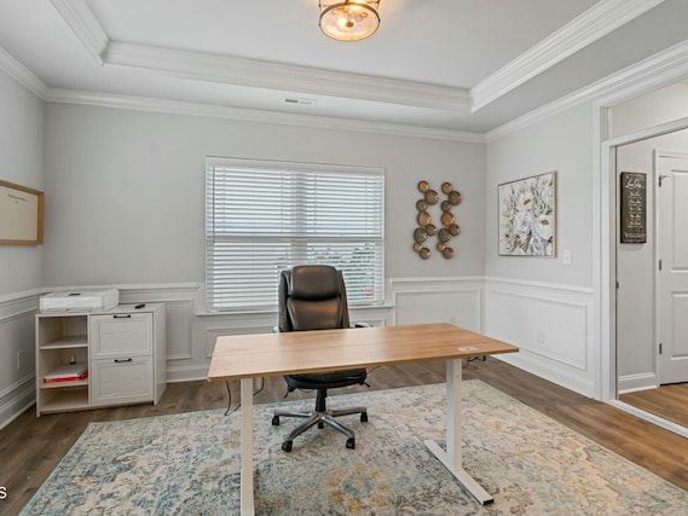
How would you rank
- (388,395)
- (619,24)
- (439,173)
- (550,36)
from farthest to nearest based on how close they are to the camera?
(439,173) → (388,395) → (550,36) → (619,24)

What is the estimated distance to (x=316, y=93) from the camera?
3.29 meters

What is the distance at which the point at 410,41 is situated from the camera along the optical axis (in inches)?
109

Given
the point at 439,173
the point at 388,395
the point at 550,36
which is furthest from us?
the point at 439,173

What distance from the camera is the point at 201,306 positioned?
12.0ft

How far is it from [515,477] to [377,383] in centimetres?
160

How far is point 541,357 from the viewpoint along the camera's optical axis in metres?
3.69

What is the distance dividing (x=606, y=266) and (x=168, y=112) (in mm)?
3967

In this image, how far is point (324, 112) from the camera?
3782mm

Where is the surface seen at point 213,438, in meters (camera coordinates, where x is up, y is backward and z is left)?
(-1.16, -2.52, 0.84)

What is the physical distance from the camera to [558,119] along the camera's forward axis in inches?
137

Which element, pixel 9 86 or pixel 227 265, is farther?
pixel 227 265

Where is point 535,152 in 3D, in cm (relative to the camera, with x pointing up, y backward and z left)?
(104, -375, -188)

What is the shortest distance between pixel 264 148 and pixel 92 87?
1.44 metres

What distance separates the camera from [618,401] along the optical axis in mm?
2964

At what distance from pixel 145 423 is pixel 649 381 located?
4022mm

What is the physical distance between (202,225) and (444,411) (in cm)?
265

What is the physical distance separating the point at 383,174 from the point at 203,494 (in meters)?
3.23

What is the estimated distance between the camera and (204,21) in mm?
2537

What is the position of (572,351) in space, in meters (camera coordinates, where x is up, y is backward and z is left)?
(-0.82, -3.34, -2.01)

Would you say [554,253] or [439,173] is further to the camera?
[439,173]

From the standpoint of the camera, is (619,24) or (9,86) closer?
(619,24)

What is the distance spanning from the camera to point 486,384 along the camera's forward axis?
11.2 feet
